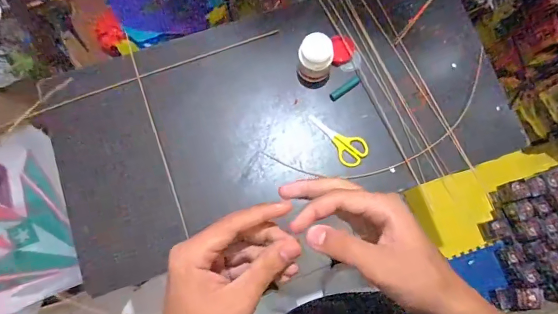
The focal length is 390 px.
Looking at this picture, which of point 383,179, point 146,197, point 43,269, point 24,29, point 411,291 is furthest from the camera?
point 43,269

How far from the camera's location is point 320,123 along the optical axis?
0.702 m

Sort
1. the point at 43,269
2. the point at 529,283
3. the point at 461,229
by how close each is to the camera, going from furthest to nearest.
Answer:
the point at 461,229
the point at 529,283
the point at 43,269

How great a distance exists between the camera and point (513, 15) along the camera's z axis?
1.334 metres

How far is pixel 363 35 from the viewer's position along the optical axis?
28.80 inches

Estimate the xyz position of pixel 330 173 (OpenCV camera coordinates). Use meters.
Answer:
(0.090, 0.029, 0.681)

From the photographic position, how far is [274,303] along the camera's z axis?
0.833m

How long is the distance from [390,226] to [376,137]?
0.404 meters

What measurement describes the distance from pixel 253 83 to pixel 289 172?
179mm

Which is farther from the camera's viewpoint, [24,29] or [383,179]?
[24,29]

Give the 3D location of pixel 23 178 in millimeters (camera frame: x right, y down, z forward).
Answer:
(-617, 51, 945)

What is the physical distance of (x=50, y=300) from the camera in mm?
983

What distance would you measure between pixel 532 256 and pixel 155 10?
1.497m

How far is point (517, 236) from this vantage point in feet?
4.206

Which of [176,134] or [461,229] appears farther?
[461,229]

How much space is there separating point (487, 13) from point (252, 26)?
3.001 ft

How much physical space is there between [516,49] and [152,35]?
1247 millimetres

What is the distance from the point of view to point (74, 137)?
69.3cm

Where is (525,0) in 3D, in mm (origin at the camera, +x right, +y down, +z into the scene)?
(801, -508, 1270)

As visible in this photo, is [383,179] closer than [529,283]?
Yes

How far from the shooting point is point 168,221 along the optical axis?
760 millimetres

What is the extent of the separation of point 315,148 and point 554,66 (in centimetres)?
97.3

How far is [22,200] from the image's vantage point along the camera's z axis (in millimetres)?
940
